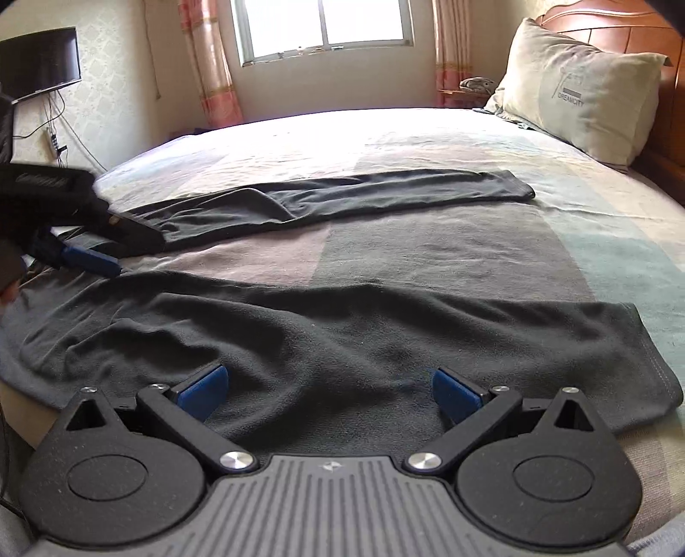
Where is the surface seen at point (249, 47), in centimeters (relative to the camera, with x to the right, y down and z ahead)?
(-70.9, -209.2, 203.8)

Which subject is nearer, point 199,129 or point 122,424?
point 122,424

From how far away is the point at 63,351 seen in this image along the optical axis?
21.7cm

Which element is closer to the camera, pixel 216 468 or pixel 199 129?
pixel 216 468

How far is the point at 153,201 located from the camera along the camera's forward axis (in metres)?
0.528

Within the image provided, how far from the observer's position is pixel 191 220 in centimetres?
40.2

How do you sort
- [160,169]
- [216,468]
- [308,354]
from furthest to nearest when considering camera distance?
[160,169] > [308,354] > [216,468]

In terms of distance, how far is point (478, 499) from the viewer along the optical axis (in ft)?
0.144

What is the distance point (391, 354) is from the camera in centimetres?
18.4

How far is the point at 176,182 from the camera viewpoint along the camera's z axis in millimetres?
597

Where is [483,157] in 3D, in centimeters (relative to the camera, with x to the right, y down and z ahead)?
(27.5, -25.1, 49.8)

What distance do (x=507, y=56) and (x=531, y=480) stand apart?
2732mm

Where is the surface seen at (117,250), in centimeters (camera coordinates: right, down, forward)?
(-28.1, -5.8, 34.5)

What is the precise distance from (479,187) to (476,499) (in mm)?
419

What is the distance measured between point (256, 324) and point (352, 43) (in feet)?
8.595

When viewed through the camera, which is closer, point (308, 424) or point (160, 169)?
point (308, 424)

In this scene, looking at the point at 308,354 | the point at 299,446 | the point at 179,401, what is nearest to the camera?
the point at 179,401

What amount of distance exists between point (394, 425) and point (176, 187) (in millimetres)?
615

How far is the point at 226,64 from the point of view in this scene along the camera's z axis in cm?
201.3

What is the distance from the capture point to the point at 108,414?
61mm

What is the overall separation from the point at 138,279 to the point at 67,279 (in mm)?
168

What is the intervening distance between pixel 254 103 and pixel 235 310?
2.673 meters

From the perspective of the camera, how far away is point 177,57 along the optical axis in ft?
6.240
